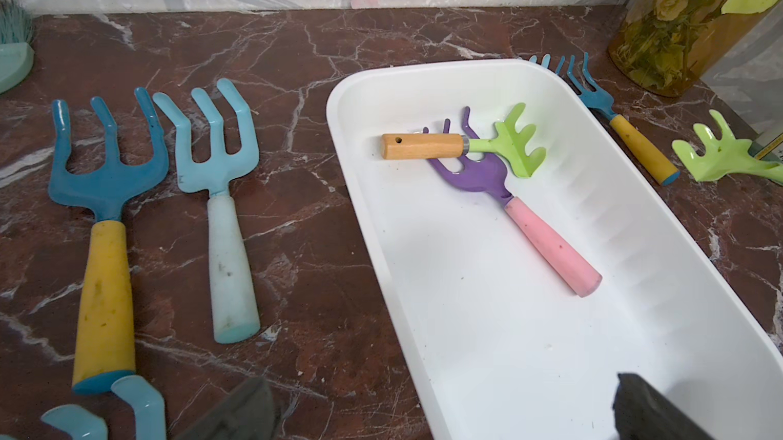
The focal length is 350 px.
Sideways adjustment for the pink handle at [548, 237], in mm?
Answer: Right: 95 millimeters.
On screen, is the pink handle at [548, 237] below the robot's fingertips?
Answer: No.
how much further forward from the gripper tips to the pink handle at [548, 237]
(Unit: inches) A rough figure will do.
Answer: 8 inches.
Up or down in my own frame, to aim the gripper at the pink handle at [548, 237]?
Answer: Down.
